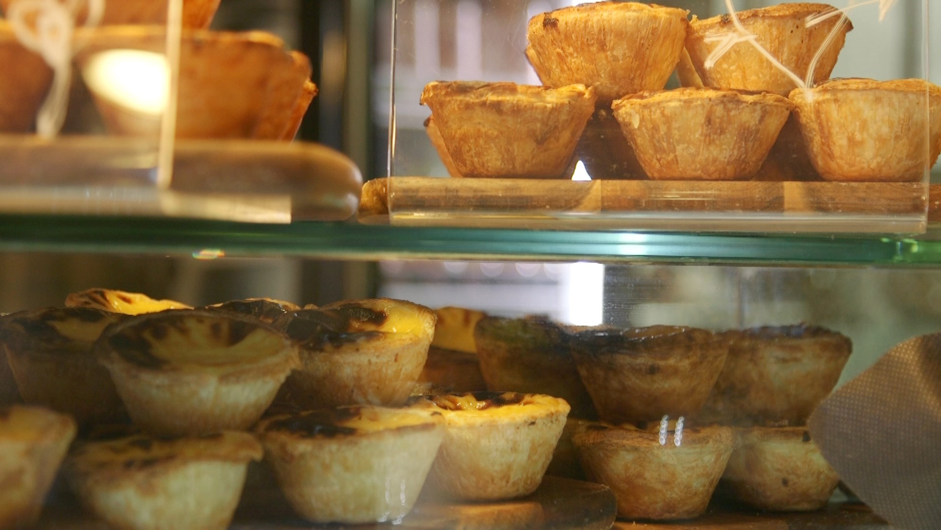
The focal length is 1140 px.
1. How much distance lies between the custard tart seen at <195, 370> and the wooden tray seen at <646, 204>, point to point? Roughly is fine. Say it as you would aloud.
One hundred ninety-two millimetres
2. I'm trying to figure out if the wooden tray seen at <646, 204> or point <750, 314> is closer to the camera. Which?
The wooden tray seen at <646, 204>
3. Depth check: which is nearer the camera, point <65, 158> or the custard tart seen at <195, 370>?
Point <65, 158>
4. Work out how far point <467, 198> is from the camera's viewpoint. Roughly is fine. Say it as you would aloud.
Four hundred sixty-four millimetres
5. At what distance from the camera does point <443, 144> appear? Roughly is fine. Say it as you would aloud.
Four hundred eighty-two millimetres
6. If you measured straight from point <443, 144> to point <65, 158> with a ruler, what would you get? Roughly is fine. Say it as you would aloud.
One hundred sixty millimetres
7. need distance point <750, 314> to point <467, 198>
Roughly is fine. Say it as you would aloud.
One hundred sixty-one millimetres
